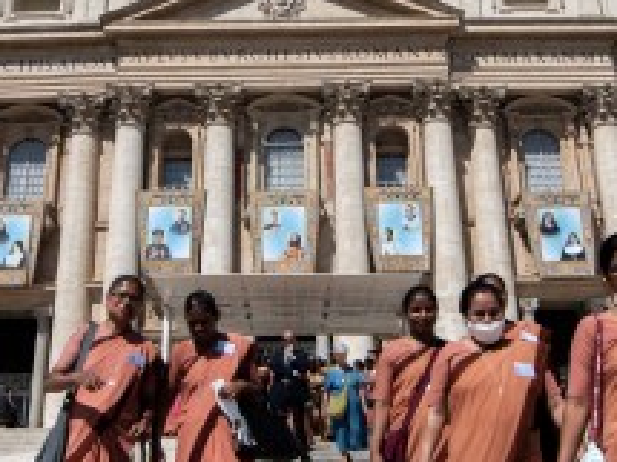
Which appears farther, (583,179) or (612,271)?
(583,179)

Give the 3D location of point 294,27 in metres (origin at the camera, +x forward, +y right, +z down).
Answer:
(25.39, -0.53, -6.81)

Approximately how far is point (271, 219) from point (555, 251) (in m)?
8.94

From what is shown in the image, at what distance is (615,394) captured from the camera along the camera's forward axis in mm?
2436

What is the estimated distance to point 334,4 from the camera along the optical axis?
85.9 ft

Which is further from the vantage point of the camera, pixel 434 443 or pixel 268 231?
pixel 268 231

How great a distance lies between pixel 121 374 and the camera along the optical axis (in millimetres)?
3314

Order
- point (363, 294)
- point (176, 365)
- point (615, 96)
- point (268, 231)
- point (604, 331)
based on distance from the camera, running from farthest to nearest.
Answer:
point (615, 96)
point (268, 231)
point (363, 294)
point (176, 365)
point (604, 331)

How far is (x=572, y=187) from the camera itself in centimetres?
2457

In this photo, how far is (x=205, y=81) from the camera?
2492 cm

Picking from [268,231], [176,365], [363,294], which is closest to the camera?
[176,365]

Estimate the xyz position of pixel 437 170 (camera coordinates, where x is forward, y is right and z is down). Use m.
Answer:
(23.62, 4.20, -1.82)

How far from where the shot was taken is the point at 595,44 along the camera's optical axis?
26.3 meters

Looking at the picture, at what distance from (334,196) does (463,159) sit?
15.8 ft

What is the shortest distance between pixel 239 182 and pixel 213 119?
2.25 metres

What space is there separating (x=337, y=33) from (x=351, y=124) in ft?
11.8

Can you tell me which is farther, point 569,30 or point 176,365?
point 569,30

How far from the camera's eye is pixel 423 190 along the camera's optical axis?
21.2 metres

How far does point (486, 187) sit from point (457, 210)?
157cm

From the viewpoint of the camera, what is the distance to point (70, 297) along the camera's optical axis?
2202cm

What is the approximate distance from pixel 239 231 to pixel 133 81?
6.43 metres

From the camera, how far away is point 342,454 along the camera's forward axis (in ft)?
34.1

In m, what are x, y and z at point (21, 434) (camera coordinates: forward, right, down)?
(14.02, -5.99, 4.27)
